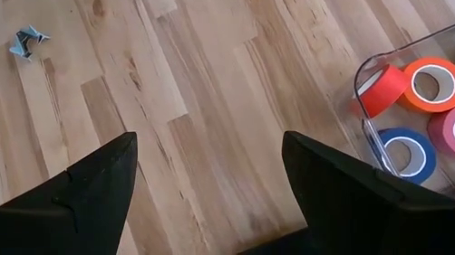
How far is it from the fingertips to the orange tape roll seen at <436, 66>? -> 34.2 cm.
